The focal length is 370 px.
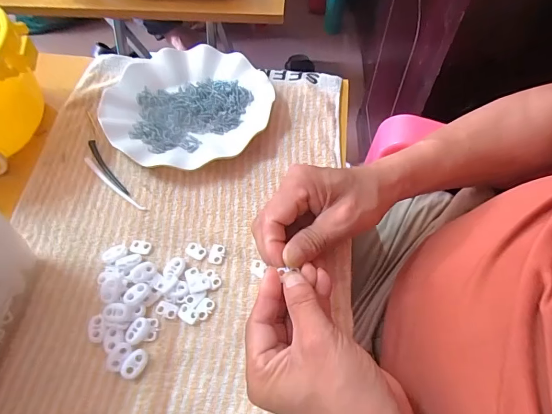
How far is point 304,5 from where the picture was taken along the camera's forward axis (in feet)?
5.288

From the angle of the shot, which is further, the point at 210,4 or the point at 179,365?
the point at 210,4

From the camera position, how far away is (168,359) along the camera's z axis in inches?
11.53

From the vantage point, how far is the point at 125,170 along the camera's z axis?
0.388m

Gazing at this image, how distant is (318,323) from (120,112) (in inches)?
12.67

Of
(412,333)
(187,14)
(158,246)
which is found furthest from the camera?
(187,14)

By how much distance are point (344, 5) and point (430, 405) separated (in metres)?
1.494

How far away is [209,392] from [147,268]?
0.116m

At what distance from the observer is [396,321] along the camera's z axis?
0.298m

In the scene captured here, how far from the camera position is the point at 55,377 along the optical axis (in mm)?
287

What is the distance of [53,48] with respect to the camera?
1.179 meters

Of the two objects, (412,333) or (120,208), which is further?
(120,208)

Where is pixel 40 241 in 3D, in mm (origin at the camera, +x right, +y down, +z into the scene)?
(-221, 32, 345)

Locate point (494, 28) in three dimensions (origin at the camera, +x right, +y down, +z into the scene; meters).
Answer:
(0.274, -0.224, 0.461)

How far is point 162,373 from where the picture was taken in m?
0.288

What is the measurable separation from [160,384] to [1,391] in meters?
0.121

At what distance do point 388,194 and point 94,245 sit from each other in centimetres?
26.8

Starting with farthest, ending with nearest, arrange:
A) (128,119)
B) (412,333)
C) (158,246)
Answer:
(128,119)
(158,246)
(412,333)

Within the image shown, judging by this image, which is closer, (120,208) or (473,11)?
(120,208)

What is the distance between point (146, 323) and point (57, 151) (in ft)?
0.738

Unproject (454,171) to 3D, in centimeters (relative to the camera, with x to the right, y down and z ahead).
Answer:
(16.8, -3.3, 34.4)

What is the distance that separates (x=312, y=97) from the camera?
442 mm

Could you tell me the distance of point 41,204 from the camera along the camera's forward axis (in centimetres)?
36.7
